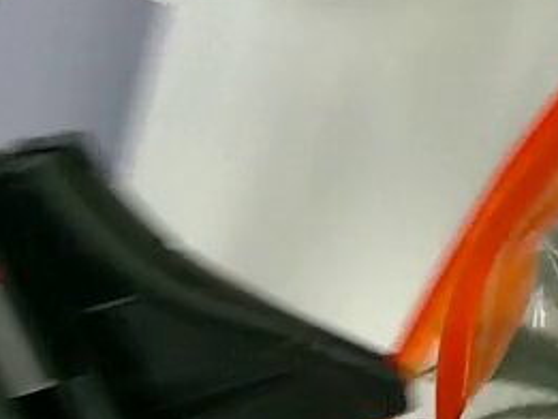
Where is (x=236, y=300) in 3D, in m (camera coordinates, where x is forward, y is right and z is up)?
(0.239, -0.012, -0.025)

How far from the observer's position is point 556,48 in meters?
0.388

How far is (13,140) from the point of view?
65.5cm

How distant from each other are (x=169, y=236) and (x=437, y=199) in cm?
24.0

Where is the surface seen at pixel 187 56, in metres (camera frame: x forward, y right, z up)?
(0.616, -0.059, 0.102)

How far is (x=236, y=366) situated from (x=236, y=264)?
322 mm

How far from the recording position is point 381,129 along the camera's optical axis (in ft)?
1.537

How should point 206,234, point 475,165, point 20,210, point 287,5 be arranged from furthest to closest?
point 206,234
point 287,5
point 475,165
point 20,210

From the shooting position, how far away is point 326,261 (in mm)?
494

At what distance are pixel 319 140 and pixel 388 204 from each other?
6.8cm

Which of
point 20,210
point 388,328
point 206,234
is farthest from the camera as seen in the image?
point 206,234

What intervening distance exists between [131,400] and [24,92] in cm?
46.0

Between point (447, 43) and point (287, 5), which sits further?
point (287, 5)

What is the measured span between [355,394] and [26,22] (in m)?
0.471

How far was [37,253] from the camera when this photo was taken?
216mm

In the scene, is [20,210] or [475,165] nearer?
[20,210]

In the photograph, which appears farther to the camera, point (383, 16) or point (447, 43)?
point (383, 16)

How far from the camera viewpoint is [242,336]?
23.4 centimetres

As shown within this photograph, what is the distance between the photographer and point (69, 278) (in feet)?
0.724

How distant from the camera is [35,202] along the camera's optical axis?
8.41 inches

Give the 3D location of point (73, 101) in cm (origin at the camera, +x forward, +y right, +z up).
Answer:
(67.1, -14.6, 7.6)

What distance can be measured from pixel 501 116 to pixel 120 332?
24.6 cm

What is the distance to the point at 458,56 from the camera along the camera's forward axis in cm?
43.3
